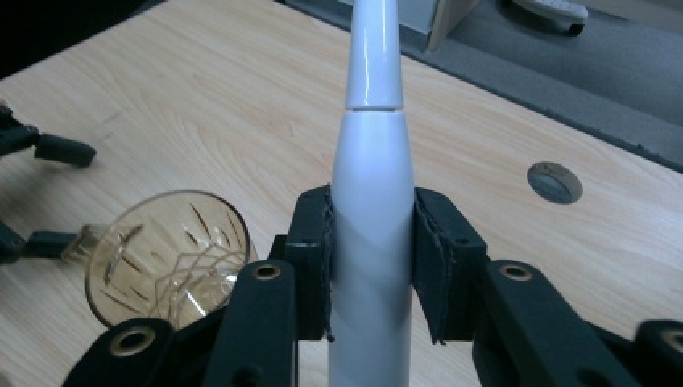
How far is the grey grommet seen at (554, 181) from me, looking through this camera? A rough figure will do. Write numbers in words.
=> Three hundred thirty-four millimetres
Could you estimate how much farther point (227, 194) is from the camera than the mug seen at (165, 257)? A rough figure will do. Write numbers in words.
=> One hundred millimetres
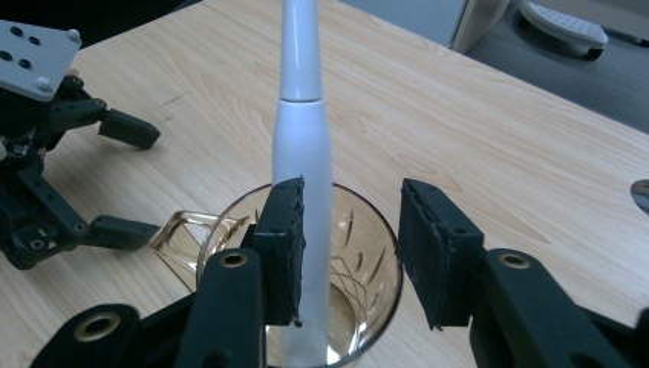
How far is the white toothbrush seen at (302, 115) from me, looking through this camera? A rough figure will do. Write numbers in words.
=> One hundred sixteen millimetres
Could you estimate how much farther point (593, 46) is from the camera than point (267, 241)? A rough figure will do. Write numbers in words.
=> One thousand three hundred fifty-two millimetres
